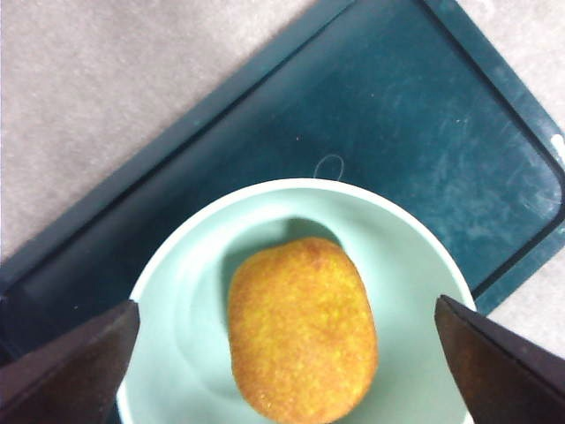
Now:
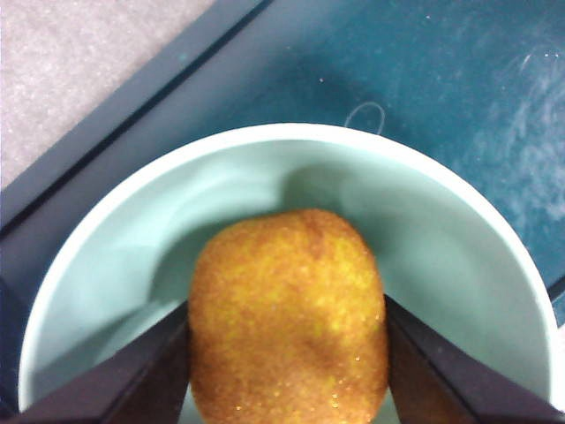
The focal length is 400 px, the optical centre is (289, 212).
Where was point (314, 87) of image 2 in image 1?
[292, 144]
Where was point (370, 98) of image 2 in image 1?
[333, 151]
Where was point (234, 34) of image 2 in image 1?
[233, 106]
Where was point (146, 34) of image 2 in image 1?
[168, 105]
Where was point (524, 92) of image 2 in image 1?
[443, 147]
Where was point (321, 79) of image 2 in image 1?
[297, 138]
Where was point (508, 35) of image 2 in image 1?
[429, 107]
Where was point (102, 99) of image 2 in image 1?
[134, 152]
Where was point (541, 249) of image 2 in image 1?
[464, 261]
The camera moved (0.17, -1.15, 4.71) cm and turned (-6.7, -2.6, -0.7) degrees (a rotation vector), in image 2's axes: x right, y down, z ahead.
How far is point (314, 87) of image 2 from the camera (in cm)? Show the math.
Same point in image 1: (292, 144)
Lens distortion: small
With the camera's turn undone = (292, 144) rotated by (6.7, 2.6, 0.7) degrees = (312, 95)
Parallax in y = 95 - 87 = 8 px, too small to triangulate
Estimated depth ~ 14.5 cm
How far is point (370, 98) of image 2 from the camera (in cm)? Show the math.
Same point in image 1: (333, 151)
Lens distortion: small
With the camera's turn undone = (333, 151) rotated by (6.7, 2.6, 0.7) degrees = (354, 102)
Parallax in x = 354 - 370 = -16 px
Pixels from centre = 354 - 289 = 65 px
Depth = (focal length * move right - pixels from centre * move ahead) / parallax = (400 * 0.17 - 65 * 4.71) / (-16) = (68 - 306.15) / (-16) = -238.15 / (-16) = 14.9 cm
